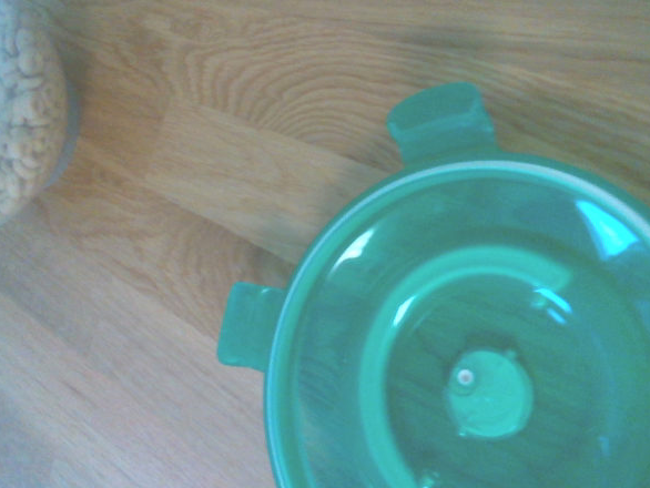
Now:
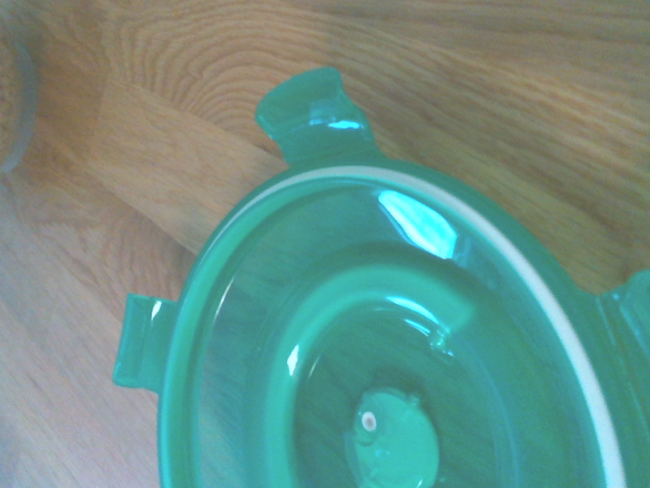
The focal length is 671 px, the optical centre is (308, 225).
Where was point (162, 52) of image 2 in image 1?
[235, 77]
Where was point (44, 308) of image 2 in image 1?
[88, 318]
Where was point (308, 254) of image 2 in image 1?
[414, 241]
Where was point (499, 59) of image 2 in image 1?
[583, 80]
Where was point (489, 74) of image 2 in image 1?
[575, 92]
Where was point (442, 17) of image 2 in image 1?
[529, 48]
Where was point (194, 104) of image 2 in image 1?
[273, 121]
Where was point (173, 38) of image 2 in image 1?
[248, 64]
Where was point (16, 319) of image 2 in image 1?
[49, 332]
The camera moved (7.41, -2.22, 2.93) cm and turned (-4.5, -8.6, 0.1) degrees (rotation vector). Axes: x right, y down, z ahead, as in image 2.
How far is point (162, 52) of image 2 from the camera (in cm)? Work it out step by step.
Match in image 1: (235, 77)
Lens distortion: small
Corrected for the turn = (235, 77) rotated by (4.5, 8.6, -0.1) degrees = (335, 22)
Parallax in x = 335 - 162 = 173 px
Pixels from centre = 335 - 308 = 27 px
Depth = (focal length * move right - pixels from centre * move ahead) / parallax = (671 * 7.41 - 27 * 2.93) / 173 = (4972.11 - 79.11) / 173 = 4893 / 173 = 28.3 cm
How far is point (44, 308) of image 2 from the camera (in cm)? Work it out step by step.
Match in image 1: (88, 318)
Lens distortion: small
Corrected for the turn = (88, 318) rotated by (4.5, 8.6, -0.1) degrees = (196, 263)
Parallax in x = 196 - 44 = 152 px
Pixels from centre = 196 - 308 = -112 px
Depth = (focal length * move right - pixels from centre * move ahead) / parallax = (671 * 7.41 - (-112) * 2.93) / 152 = (4972.11 - (-328.16)) / 152 = 5300.27 / 152 = 34.9 cm
